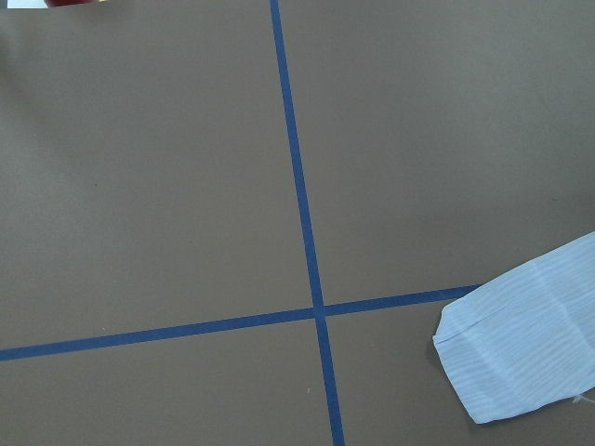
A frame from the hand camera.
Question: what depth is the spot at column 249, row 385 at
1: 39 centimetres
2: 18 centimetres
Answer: 1: 39 centimetres

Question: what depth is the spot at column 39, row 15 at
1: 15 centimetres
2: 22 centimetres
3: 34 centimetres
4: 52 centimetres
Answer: 4: 52 centimetres

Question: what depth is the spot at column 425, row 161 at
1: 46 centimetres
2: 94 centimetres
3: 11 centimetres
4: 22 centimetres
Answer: 1: 46 centimetres

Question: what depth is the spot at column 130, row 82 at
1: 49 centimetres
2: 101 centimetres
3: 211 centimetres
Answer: 1: 49 centimetres

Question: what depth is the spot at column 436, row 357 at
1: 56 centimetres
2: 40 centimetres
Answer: 2: 40 centimetres

